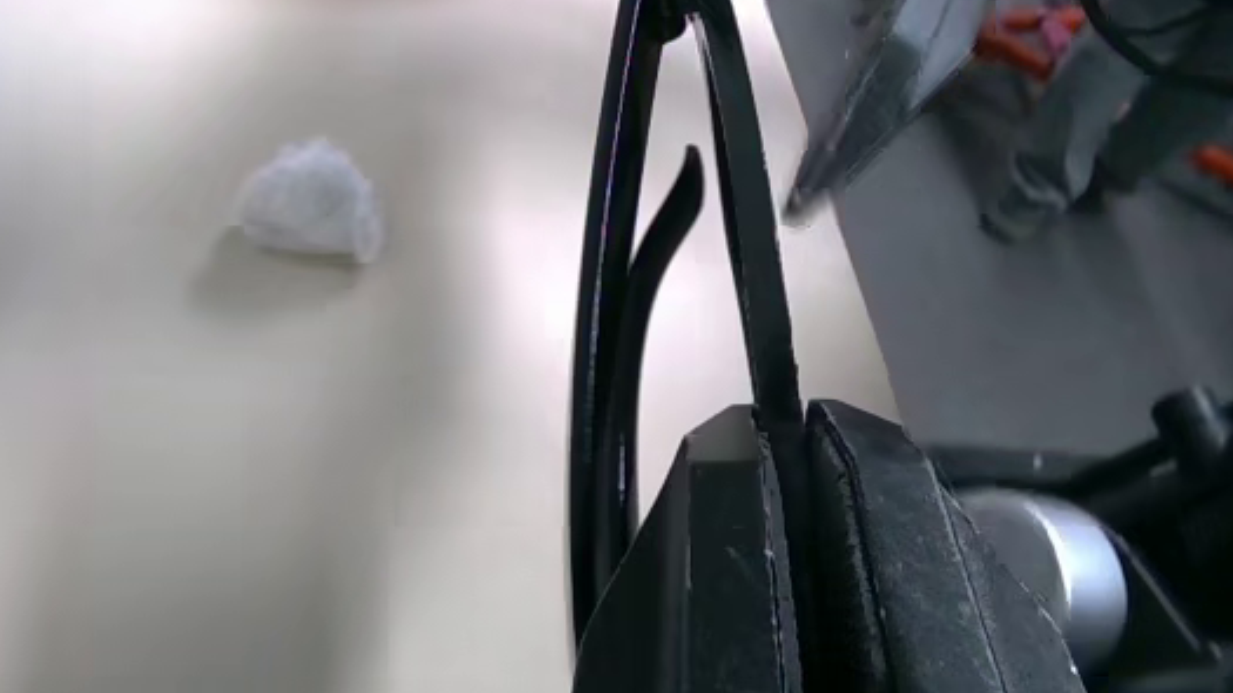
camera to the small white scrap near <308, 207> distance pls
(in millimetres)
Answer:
225 mm.
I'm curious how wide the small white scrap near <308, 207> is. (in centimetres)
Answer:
The small white scrap near <308, 207>: about 3.2 cm.
